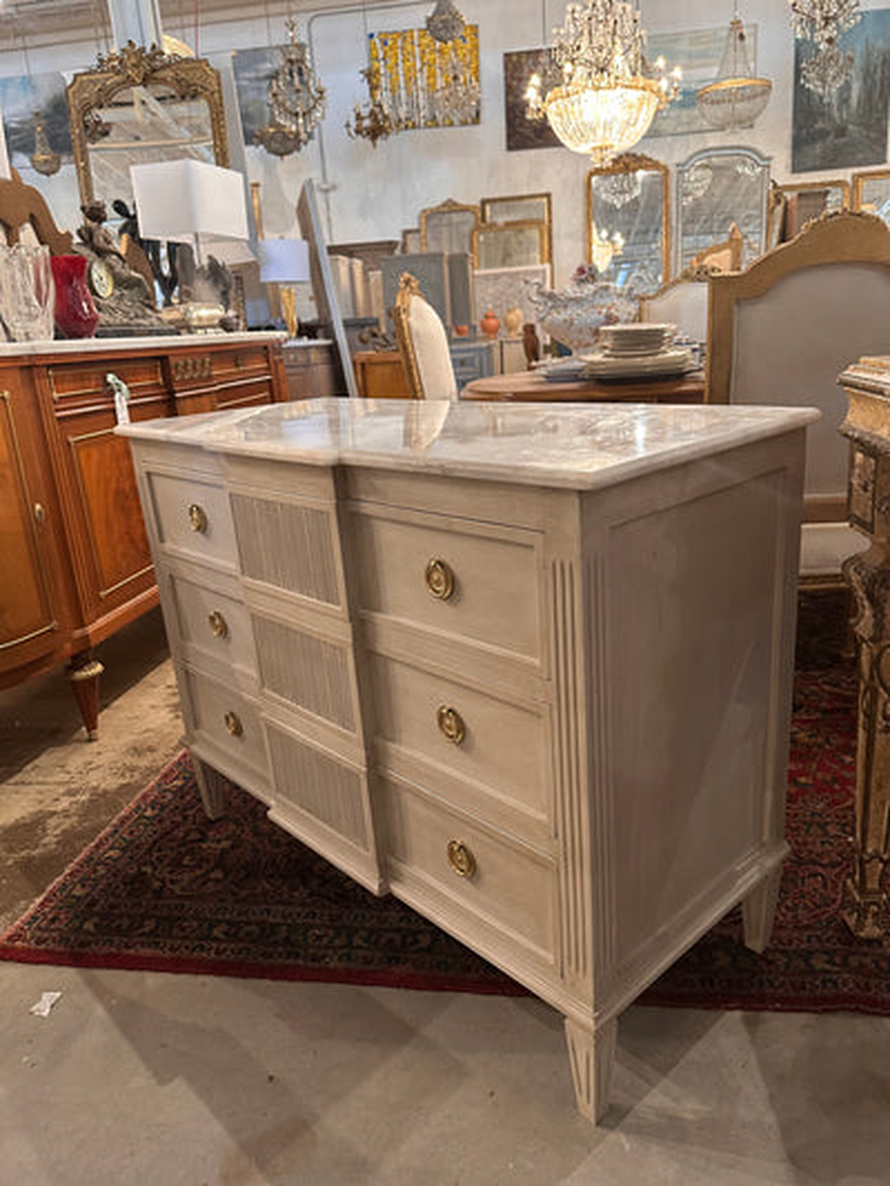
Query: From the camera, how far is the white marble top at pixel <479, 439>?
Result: ~2.06 m
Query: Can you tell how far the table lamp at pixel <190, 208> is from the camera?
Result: ~4.20 m
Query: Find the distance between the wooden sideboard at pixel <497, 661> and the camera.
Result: ~1.93 m
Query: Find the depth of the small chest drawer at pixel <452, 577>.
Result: ~1.96 m
